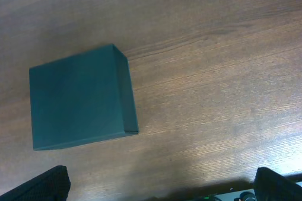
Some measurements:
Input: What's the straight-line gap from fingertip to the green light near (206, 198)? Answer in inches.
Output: Approximately 12.2 in.
